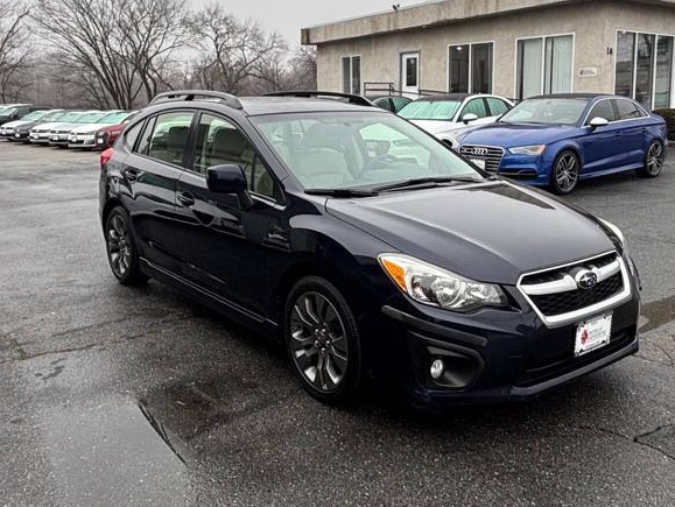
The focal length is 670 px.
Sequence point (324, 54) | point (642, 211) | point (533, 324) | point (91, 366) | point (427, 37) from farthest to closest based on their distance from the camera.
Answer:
point (324, 54)
point (427, 37)
point (642, 211)
point (91, 366)
point (533, 324)

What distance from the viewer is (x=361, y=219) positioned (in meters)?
3.42

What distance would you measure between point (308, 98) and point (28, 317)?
2729 millimetres

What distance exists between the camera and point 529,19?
62.1 feet

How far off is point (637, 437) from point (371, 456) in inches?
51.0

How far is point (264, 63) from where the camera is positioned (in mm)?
61271

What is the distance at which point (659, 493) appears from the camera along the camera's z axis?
2.77 m

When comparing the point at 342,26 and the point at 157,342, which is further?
the point at 342,26

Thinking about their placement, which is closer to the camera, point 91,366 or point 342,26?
point 91,366

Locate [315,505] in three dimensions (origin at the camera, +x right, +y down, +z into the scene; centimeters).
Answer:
(-9, 103, 275)

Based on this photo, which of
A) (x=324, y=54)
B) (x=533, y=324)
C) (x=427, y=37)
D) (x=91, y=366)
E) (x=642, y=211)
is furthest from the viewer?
(x=324, y=54)

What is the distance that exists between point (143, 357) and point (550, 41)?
56.7 feet

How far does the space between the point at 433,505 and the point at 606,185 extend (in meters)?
9.70

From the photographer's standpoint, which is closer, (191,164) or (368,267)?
(368,267)

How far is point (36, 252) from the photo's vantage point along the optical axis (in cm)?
750

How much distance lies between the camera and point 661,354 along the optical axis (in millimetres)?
4195

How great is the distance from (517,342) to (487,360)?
6.0 inches

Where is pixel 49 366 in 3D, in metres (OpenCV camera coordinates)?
(-1.80, 0.71, 4.23)

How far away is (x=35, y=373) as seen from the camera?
413cm

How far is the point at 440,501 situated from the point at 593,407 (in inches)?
48.4

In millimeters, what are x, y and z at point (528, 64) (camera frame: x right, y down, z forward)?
(5600, -5531, 19428)

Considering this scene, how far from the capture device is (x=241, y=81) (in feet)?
198

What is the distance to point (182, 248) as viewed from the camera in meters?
4.70
